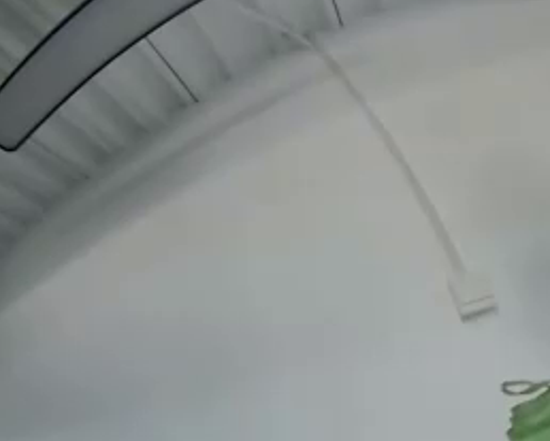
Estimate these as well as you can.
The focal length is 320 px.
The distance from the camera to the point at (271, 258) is 93.0 cm.
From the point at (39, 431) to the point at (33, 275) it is 84.2 cm.
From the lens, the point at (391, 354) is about 67.5 cm away.
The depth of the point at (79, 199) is 158.0 cm.
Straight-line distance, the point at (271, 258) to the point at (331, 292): 20.8 cm.
